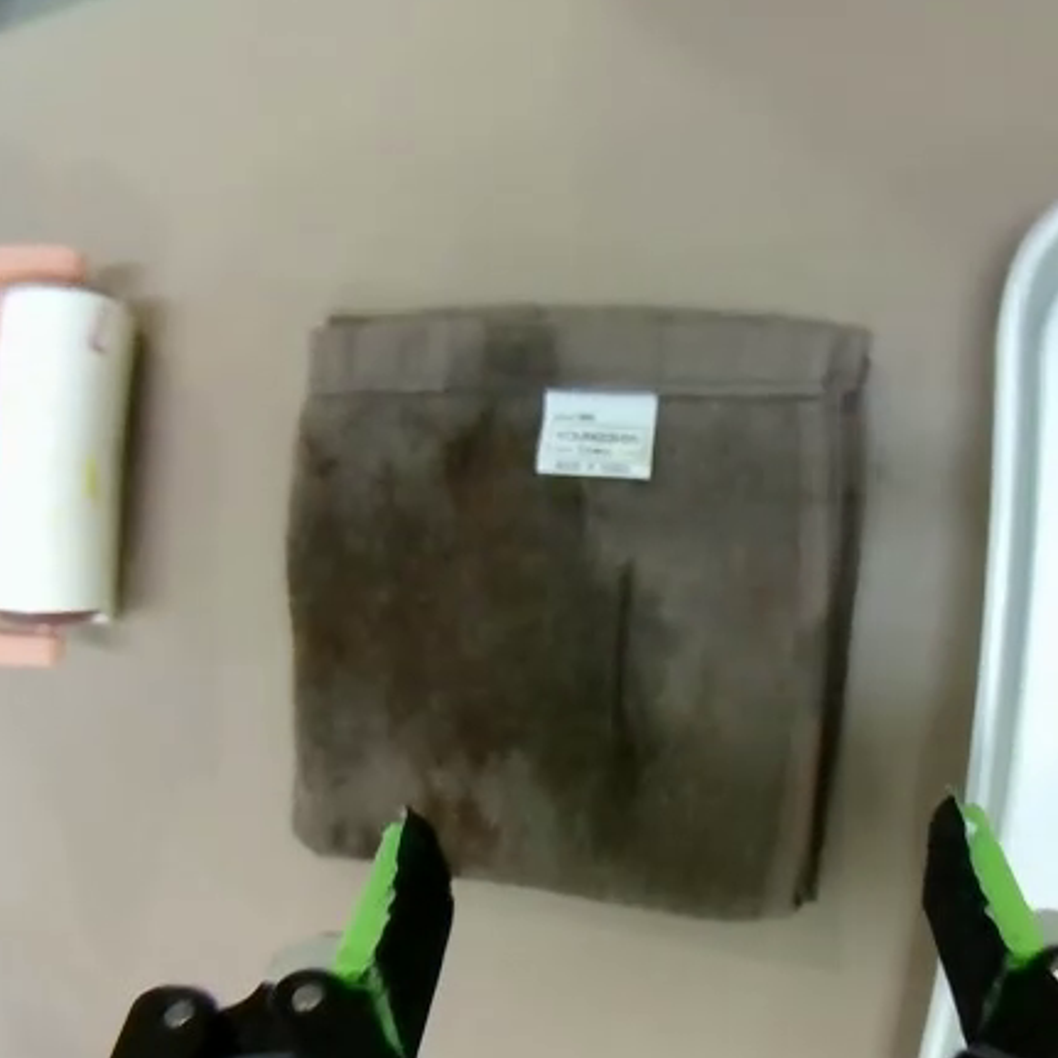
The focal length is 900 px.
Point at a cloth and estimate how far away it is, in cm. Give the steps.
Location: (580, 624)
Edge pixels: (552, 889), (587, 308)
Apparent span = sqrt((587 - 552)**2 + (889 - 308)**2) = 582 px
True span ~ 16.4 cm
Depth = focal length * true span / apparent span = 900 * 16.4 / 582 = 25.4 cm
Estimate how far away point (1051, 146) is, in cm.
22.7
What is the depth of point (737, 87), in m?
0.243
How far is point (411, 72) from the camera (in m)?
0.260
